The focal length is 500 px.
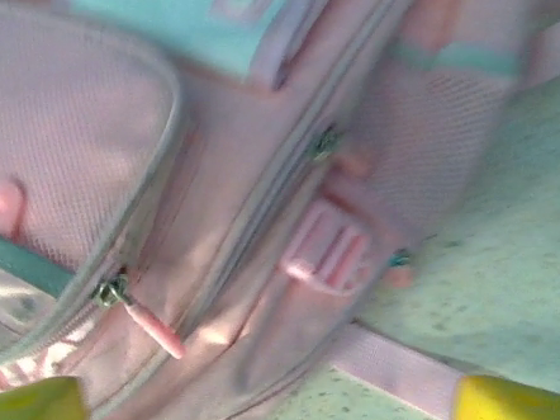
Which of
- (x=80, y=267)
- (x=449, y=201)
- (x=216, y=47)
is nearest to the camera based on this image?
(x=80, y=267)

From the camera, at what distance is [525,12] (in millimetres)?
236

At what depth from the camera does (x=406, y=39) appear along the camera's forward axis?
8.97 inches

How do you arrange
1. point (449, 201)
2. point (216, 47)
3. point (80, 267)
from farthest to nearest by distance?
point (449, 201) → point (216, 47) → point (80, 267)

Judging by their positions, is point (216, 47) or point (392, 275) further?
point (392, 275)

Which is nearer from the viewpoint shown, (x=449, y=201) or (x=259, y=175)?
(x=259, y=175)

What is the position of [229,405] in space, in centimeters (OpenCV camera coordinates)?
(-2.0, 7.9, 20.0)

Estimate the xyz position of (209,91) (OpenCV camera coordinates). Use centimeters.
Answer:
(-2.8, -4.6, 19.5)

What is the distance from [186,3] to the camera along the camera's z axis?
0.684 feet

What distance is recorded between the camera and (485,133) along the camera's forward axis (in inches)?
9.06

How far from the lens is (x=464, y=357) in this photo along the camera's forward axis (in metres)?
0.246

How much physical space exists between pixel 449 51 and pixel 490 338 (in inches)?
5.45

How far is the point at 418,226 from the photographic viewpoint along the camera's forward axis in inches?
8.93

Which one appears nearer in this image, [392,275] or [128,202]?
[128,202]

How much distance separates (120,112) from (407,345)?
177mm

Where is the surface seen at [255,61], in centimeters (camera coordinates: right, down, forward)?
(-1.0, -5.8, 19.3)

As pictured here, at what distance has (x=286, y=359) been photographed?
8.21 inches

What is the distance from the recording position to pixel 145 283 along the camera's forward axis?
18.3cm

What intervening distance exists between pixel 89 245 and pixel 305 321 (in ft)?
0.302

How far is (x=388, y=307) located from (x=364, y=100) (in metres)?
0.109

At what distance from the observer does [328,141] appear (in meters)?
0.206

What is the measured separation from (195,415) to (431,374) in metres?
0.119

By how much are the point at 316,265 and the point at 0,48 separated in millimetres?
172
